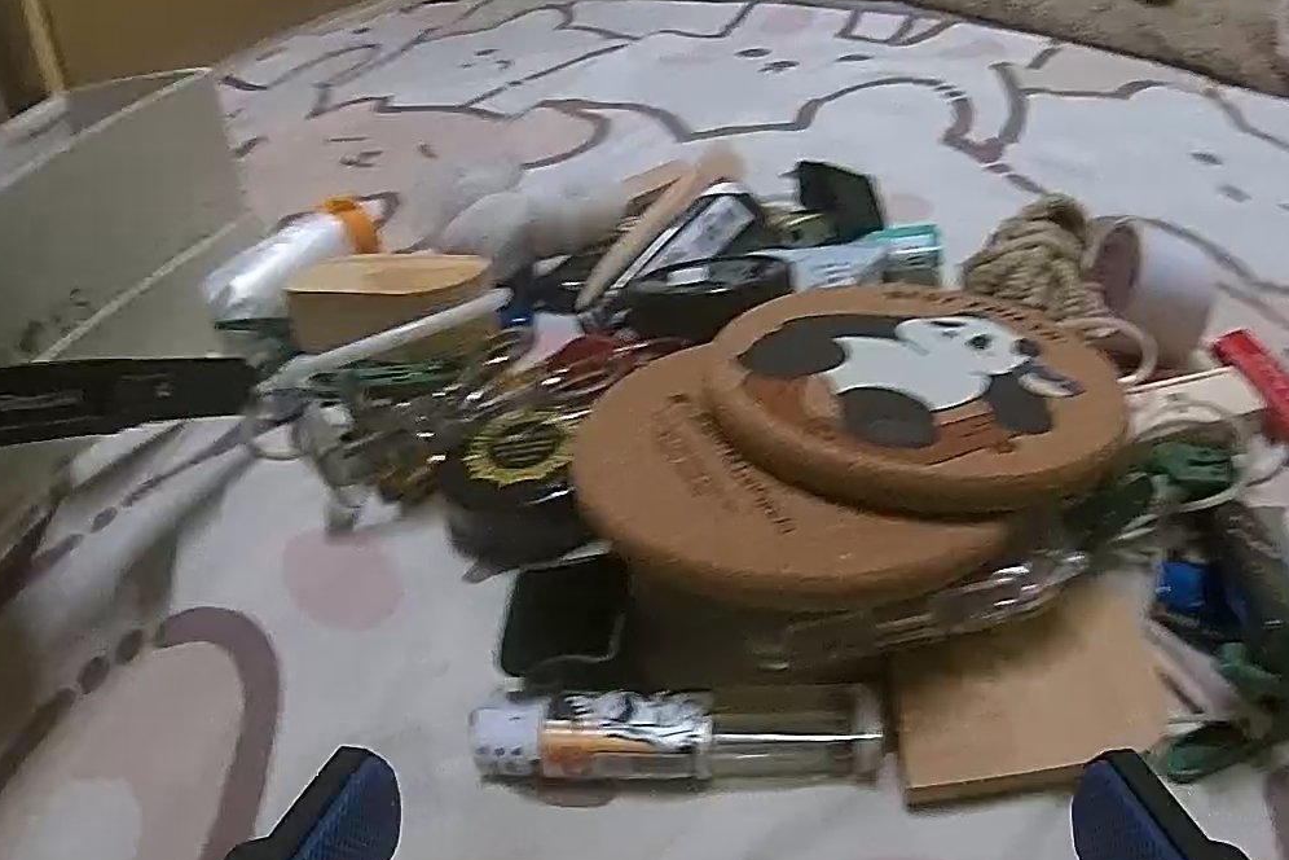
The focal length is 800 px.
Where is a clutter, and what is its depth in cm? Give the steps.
Position in the image: (743, 731)
Edge pixels: (677, 695), (678, 780)
Size in the image = sqrt((678 - 677)**2 + (780 - 695)**2) = 85 px
True size ~ 1.6 cm
Depth = focal length * true size / size in the image = 800 * 1.6 / 85 = 15.1 cm
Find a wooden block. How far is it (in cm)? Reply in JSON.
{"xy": [1016, 707], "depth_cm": 14.4}
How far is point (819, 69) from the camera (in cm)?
48.4
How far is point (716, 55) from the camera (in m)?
0.53
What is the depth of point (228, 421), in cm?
25.1
